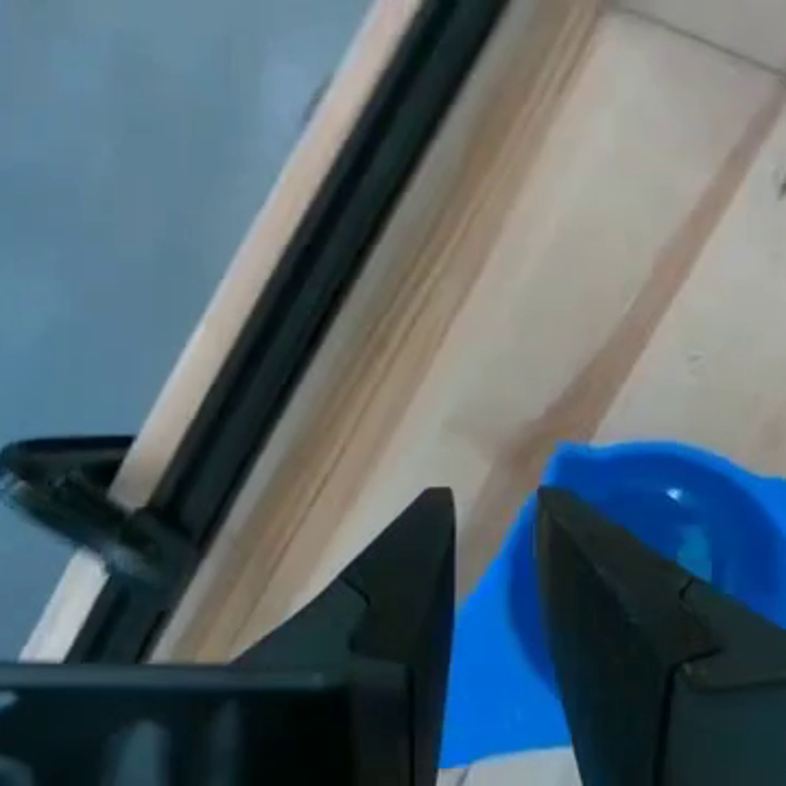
**Does the black frame rail located at x=280, y=328 lie left or right of the jaws?**
left

**Camera distance of the black frame rail located at x=280, y=328, in m? Round it.**
0.23 meters

